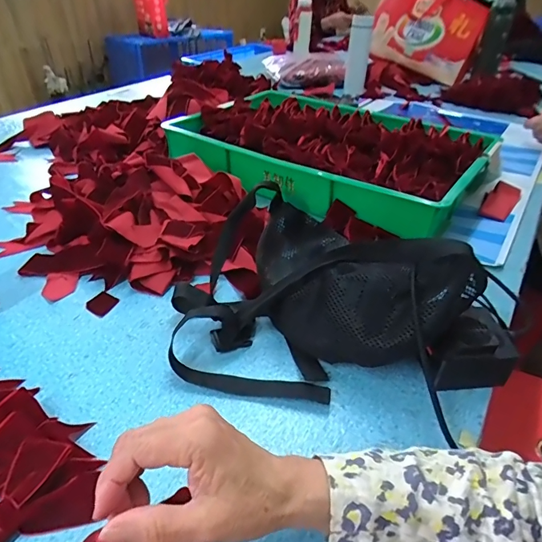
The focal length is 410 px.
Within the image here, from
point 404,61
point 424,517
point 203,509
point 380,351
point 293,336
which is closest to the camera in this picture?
point 203,509

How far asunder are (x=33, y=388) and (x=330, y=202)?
0.47 m

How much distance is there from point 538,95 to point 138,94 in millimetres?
1240

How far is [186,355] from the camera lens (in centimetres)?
43.9

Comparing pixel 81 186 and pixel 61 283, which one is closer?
pixel 61 283

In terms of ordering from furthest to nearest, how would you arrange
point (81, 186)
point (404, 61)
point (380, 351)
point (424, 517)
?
1. point (404, 61)
2. point (81, 186)
3. point (380, 351)
4. point (424, 517)

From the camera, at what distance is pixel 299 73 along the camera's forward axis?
1365 mm

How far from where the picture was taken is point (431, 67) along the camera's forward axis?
1415 mm

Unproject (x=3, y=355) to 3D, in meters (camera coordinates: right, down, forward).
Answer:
(-0.281, 0.089, 0.431)

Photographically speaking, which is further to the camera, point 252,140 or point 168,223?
point 252,140

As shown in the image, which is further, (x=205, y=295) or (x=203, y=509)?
(x=205, y=295)

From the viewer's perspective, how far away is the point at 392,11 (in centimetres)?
151.7

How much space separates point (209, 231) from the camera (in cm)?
56.0

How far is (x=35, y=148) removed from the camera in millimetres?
901

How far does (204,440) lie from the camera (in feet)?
0.77

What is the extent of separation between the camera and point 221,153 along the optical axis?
0.73 metres

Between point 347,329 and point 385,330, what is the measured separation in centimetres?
3.6

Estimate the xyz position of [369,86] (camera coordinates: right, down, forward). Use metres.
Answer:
(0.338, -0.634, 1.413)

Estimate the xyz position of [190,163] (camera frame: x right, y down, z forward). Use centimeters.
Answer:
(-13.8, -18.4, 70.6)

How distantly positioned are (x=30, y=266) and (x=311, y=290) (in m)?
0.39

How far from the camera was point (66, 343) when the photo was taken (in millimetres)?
448

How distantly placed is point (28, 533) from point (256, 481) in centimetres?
19.1

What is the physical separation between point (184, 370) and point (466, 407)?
0.27 meters
